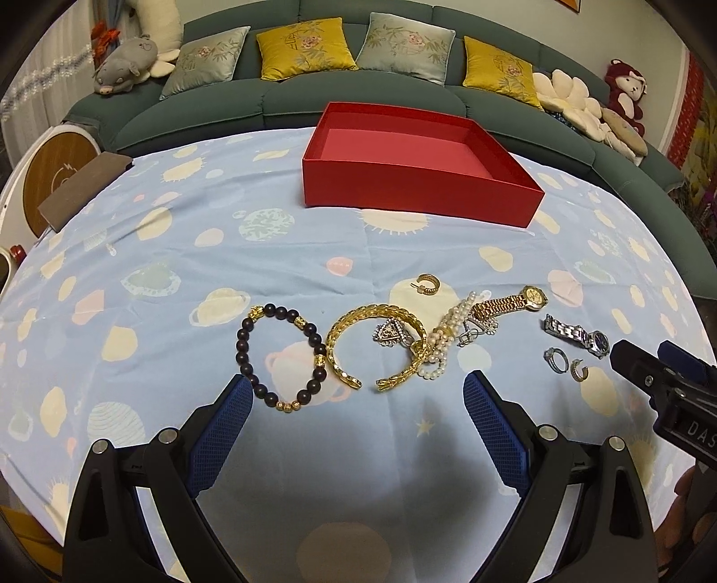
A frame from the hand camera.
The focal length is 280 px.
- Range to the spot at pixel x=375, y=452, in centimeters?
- Around 13.0cm
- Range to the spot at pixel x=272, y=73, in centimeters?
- Around 83.7cm
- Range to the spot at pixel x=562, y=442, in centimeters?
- Around 6.0cm
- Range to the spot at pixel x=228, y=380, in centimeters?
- Around 14.7cm
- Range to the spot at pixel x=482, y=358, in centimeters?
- Around 16.6cm
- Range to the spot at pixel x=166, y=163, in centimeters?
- Around 32.7cm
